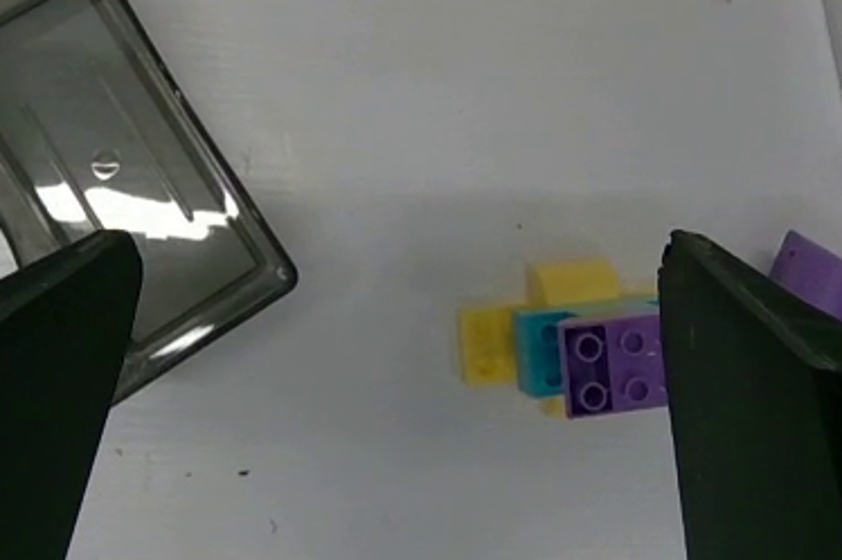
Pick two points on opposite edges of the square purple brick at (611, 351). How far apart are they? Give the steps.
Real size ≈ 3.1 cm
Edges: (609, 319), (617, 411)
Apparent size = √((617 - 609)² + (411 - 319)²) = 92 px
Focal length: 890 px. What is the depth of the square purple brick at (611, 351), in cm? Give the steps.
Distance from the camera = focal length · real size / apparent size = 890 · 3.1 / 92 = 30.0 cm
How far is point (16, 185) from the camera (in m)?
0.348
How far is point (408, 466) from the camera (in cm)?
36.7
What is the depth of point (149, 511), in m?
0.348
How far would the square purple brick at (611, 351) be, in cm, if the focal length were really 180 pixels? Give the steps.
Distance from the camera = focal length · real size / apparent size = 180 · 3.1 / 92 = 6.1 cm
